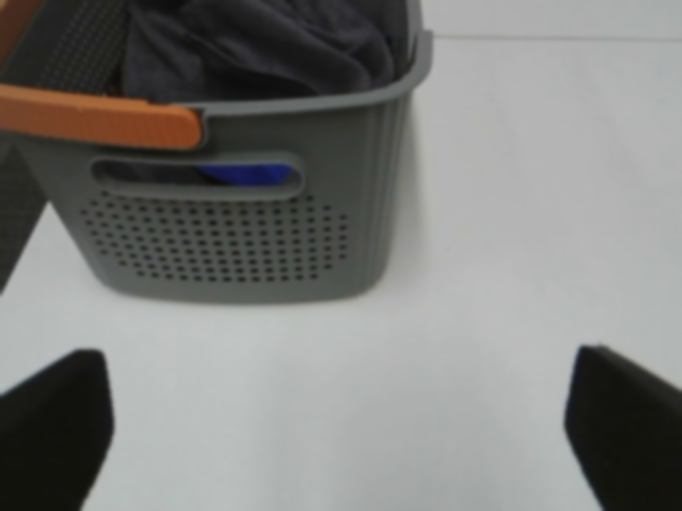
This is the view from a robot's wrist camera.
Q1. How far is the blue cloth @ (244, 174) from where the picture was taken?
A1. About 35.8 cm

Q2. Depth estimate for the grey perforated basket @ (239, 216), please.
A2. About 35.4 cm

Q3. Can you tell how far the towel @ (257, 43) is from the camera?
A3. About 50.2 cm

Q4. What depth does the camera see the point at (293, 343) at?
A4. About 41.6 cm

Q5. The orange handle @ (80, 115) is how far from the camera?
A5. About 28.9 cm

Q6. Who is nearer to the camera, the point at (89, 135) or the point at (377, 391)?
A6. The point at (89, 135)

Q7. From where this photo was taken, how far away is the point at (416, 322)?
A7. About 42.8 cm

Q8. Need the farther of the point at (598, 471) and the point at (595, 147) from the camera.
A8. The point at (595, 147)

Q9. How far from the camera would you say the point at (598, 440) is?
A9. About 11.1 cm

